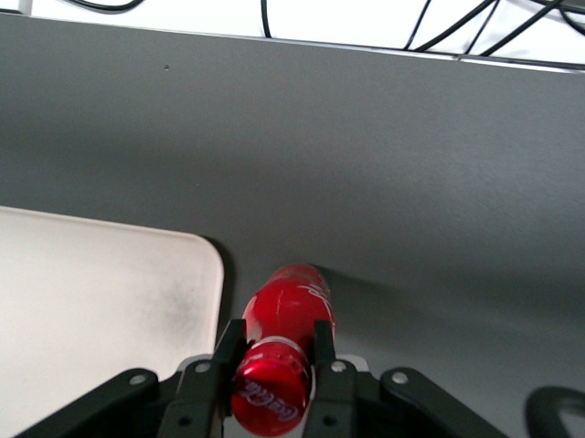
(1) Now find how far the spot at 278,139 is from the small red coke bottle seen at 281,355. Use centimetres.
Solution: roughly 22.0 cm
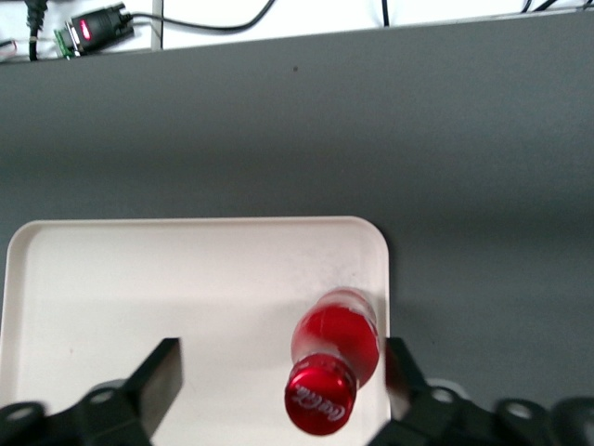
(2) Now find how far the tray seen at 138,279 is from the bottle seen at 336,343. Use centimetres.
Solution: roughly 24.0 cm
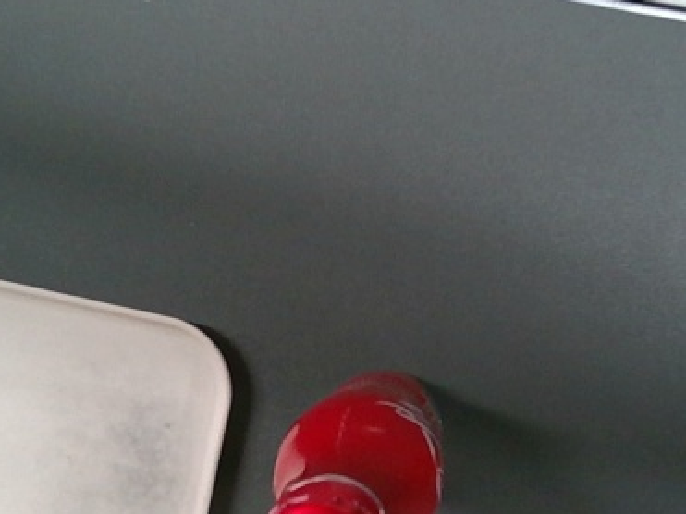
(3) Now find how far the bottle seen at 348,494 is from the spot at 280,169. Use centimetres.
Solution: roughly 20.9 cm
